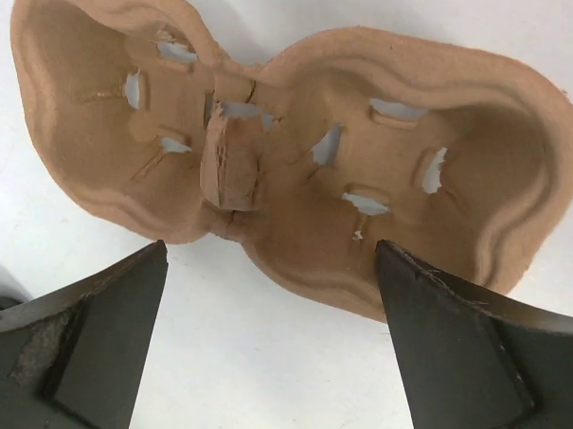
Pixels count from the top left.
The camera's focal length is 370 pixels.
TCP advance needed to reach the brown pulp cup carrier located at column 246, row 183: 0.5 inches
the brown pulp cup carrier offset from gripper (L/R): left 0.3 inches
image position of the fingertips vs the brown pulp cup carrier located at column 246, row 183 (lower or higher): lower
